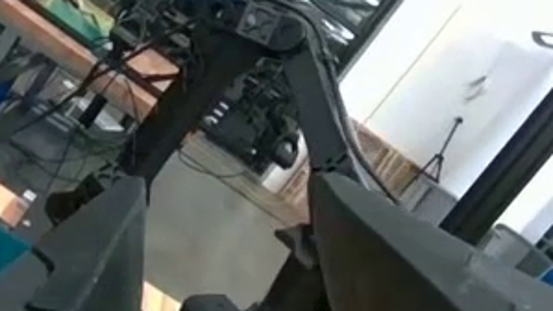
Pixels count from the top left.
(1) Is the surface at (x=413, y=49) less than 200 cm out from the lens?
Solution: No.
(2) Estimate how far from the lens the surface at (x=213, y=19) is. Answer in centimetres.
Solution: Around 62.9 cm.
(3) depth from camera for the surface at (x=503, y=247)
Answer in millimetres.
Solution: Around 3935 mm.
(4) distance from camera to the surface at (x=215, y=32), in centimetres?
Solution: Around 63.2 cm.
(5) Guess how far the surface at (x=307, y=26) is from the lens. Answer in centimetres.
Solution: Around 59.6 cm.
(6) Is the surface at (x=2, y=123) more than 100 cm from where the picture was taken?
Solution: Yes.
